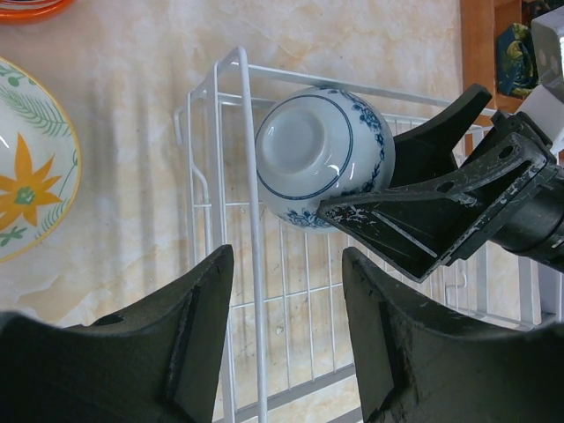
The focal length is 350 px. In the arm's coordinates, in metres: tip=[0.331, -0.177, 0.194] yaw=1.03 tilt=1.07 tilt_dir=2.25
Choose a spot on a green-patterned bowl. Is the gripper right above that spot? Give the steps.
Green-patterned bowl: at (40, 150)
Where the gripper would land: (183, 250)
Error right in the image: about -0.105 m
Error up in the image: about 0.068 m
Image right, in the arm's axes = (cos(yaw), sin(yaw)) = (cos(1.03), sin(1.03)) = (0.515, 0.857)
Image up, in the arm's axes = (-sin(yaw), cos(yaw)) = (-0.857, 0.515)
Move = error right * image right + error up * image up = -0.105 * (0.515, 0.857) + 0.068 * (-0.857, 0.515) = (-0.112, -0.055) m
Goal = tip + move = (0.331, -0.177) + (-0.112, -0.055) = (0.219, -0.232) m
Length of the move = sqrt((-0.112)^2 + (-0.055)^2) = 0.125 m
Lined up (within 0.02 m)? 0.125 >= 0.02, so no
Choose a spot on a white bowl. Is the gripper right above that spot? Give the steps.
White bowl: at (326, 145)
Where the gripper would land: (183, 250)
Error right in the image: about 0.054 m
Error up in the image: about 0.067 m
Image right, in the arm's axes = (cos(yaw), sin(yaw)) = (cos(1.03), sin(1.03)) = (0.515, 0.857)
Image up, in the arm's axes = (-sin(yaw), cos(yaw)) = (-0.857, 0.515)
Move = error right * image right + error up * image up = 0.054 * (0.515, 0.857) + 0.067 * (-0.857, 0.515) = (-0.030, 0.081) m
Goal = tip + move = (0.331, -0.177) + (-0.030, 0.081) = (0.301, -0.096) m
Length of the move = sqrt((-0.030)^2 + 0.081^2) = 0.086 m
Lined up (within 0.02 m)? 0.086 >= 0.02, so no
